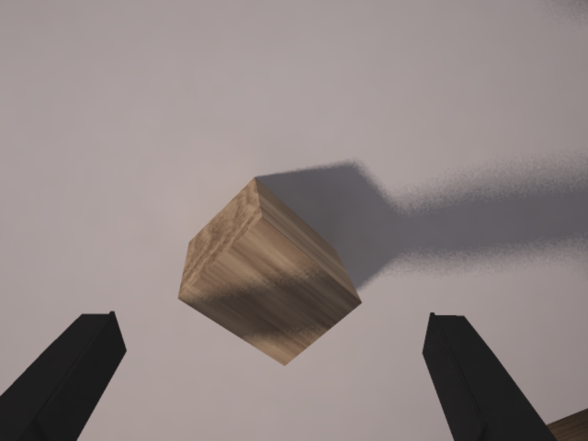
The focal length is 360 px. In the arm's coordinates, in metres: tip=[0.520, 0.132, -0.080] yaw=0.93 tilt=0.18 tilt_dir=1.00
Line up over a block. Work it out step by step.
Block: pixel (266, 276)
Spot straight below the gripper: (269, 319)
Offset right in the picture ≈ -0.001 m
Offset up in the picture ≈ 0.016 m
Picture right, in the arm's axes = (cos(yaw), sin(yaw)) = (cos(0.93), sin(0.93)) = (0.598, 0.802)
Picture up, in the arm's axes = (-sin(yaw), cos(yaw)) = (-0.802, 0.598)
Move = offset right * picture right + offset up * picture up = -0.001 * (0.598, 0.802) + 0.016 * (-0.802, 0.598) = (-0.013, 0.009) m
New position = tip + move = (0.520, 0.132) + (-0.013, 0.009) = (0.507, 0.141) m
Distance to move = sqrt((-0.013)^2 + 0.009^2) = 0.016 m
Lined up already (within 0.02 m)? 0.016 < 0.02, so yes
